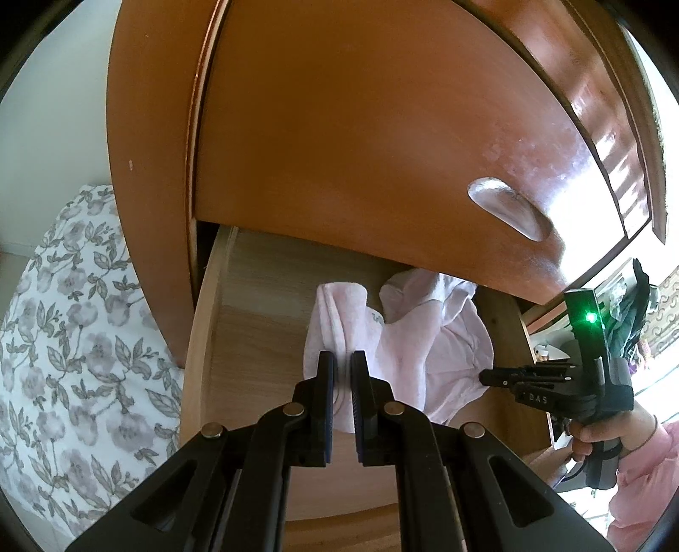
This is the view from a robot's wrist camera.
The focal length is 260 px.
Query: Is the point at [509, 197] more distant from the camera than 300 mm?
Result: No.
Query: Is the point at [154, 362] more distant from the camera than 200 mm?
Result: Yes.
Query: Is the point at [543, 385] more distant from the camera than 100 mm?
Result: Yes.
Query: Is the point at [388, 438] more distant from the camera than 200 mm?
Result: No.
Query: Is the point at [166, 191] more distant from the camera than 200 mm?
Result: No.
Query: Is the point at [363, 71] more distant from the camera than 200 mm?
Result: No.
Query: Distance of the point at [391, 133] from the lens (mm)?
Result: 97
Query: The point at [363, 71] to the point at [154, 362], how far (mm)?
Result: 393
